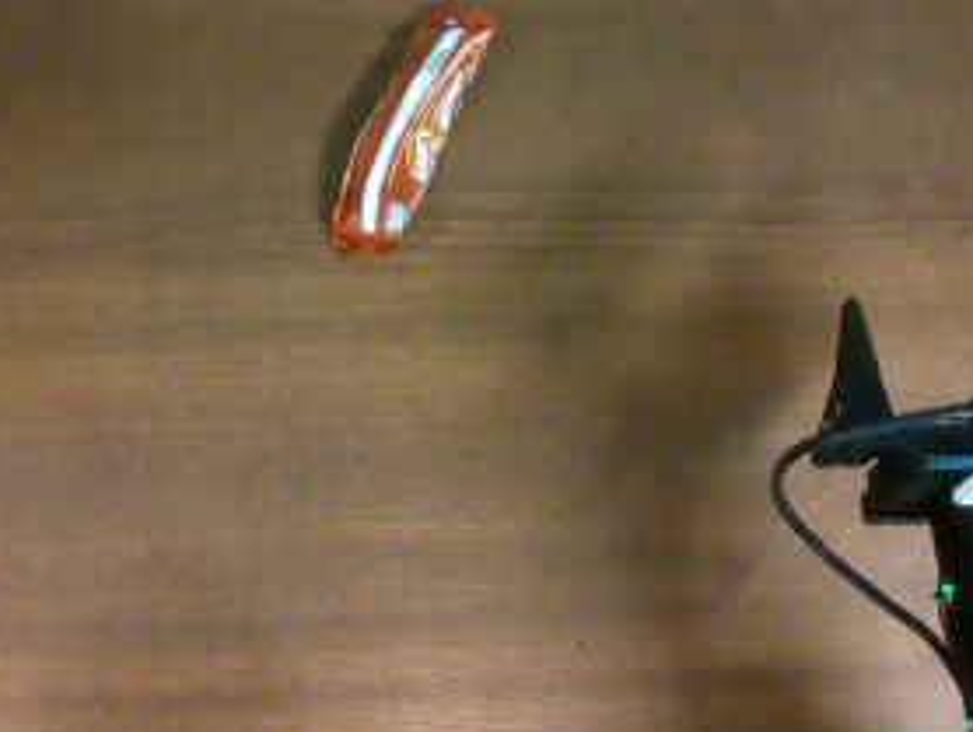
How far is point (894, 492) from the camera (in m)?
0.714
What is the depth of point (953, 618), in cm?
69.9
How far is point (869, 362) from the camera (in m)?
0.734
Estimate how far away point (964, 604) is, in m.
0.698
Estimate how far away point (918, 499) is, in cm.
72.4
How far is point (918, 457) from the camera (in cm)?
70.0
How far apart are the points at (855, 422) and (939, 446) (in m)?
0.037
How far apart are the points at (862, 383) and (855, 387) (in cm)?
0.4
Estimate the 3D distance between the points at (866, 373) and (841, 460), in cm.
4.3
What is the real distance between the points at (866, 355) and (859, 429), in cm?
4.4
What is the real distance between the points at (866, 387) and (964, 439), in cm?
4.7
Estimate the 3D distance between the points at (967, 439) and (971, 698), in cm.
10.9
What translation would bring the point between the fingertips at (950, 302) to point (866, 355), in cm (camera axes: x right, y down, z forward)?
-5.2, 2.1, -3.6
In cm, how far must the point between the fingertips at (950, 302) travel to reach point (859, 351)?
6.8
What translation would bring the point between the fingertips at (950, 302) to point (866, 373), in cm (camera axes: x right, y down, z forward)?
-5.4, 2.8, -4.5
